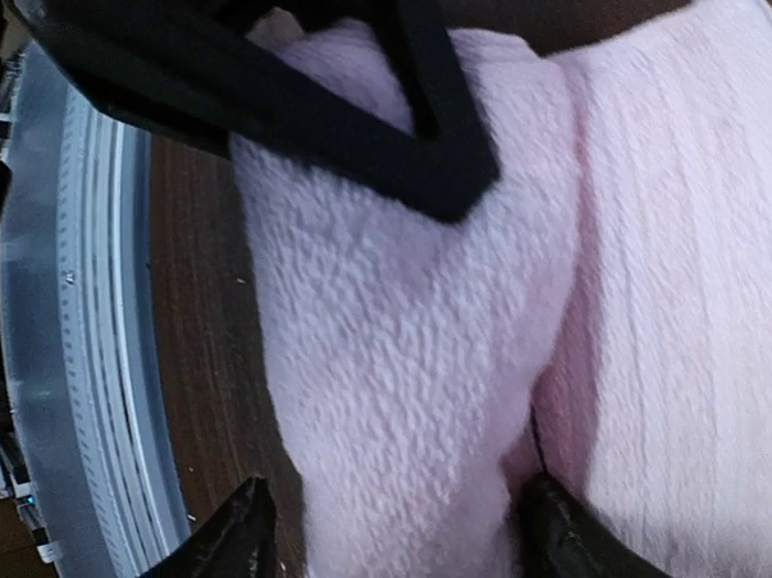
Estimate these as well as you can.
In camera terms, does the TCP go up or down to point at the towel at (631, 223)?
up
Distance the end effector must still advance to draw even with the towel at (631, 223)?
roughly 1.3 centimetres
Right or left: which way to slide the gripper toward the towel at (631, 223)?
right
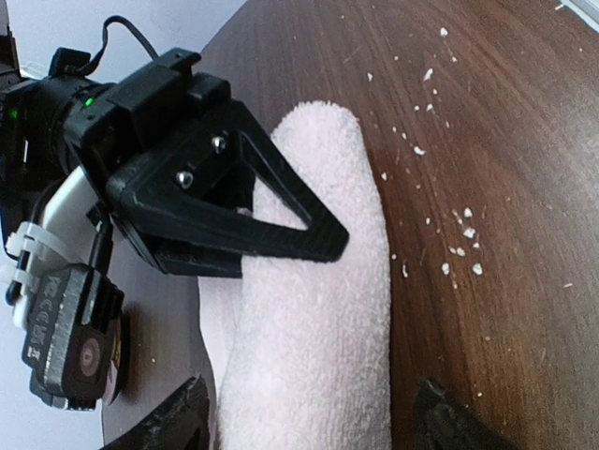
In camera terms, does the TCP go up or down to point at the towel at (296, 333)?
up
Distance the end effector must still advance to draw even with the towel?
roughly 1.0 centimetres
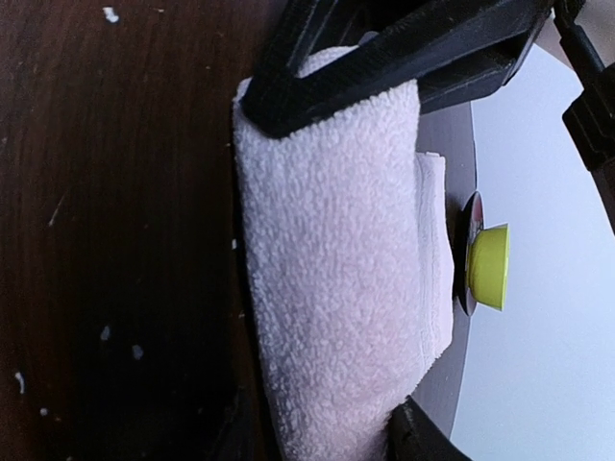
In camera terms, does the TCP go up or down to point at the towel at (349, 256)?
up
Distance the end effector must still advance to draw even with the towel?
roughly 0.6 centimetres
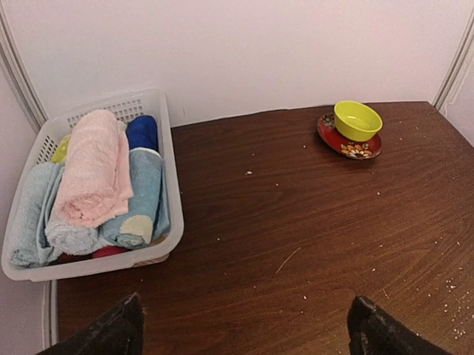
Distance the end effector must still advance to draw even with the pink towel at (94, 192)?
roughly 12.1 centimetres
